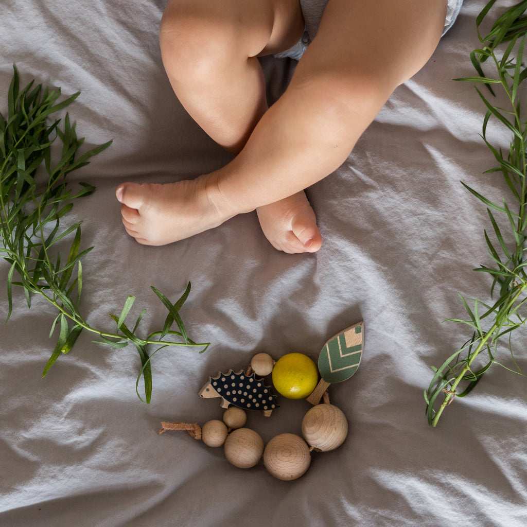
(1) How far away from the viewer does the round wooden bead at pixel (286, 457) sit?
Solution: 66.9 cm.
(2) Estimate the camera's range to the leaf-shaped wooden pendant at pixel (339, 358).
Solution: 70.5 cm.
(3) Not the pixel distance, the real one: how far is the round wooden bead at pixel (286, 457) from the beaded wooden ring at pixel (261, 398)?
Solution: 6.9 cm.
